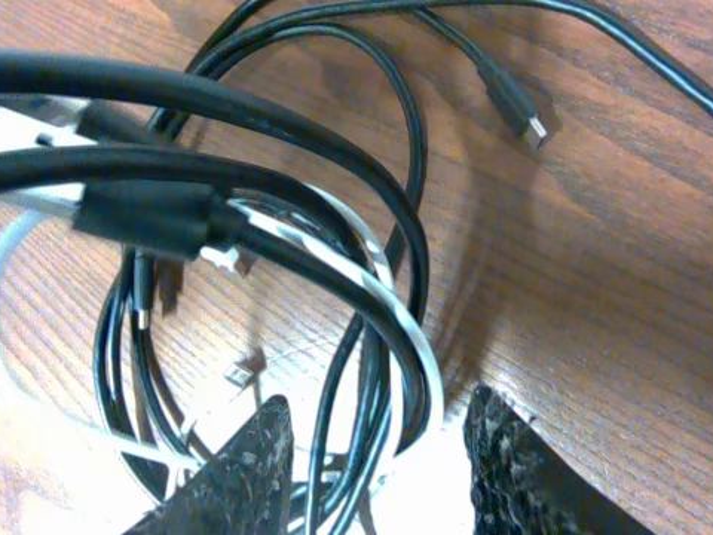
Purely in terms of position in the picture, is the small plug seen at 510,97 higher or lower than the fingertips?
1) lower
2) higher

2

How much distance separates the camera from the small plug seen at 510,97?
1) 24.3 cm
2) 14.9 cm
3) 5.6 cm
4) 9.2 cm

2

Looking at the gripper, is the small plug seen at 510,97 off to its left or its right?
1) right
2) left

1

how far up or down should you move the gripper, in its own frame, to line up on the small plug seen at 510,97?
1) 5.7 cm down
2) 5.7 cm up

2

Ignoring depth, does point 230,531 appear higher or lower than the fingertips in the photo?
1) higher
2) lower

2

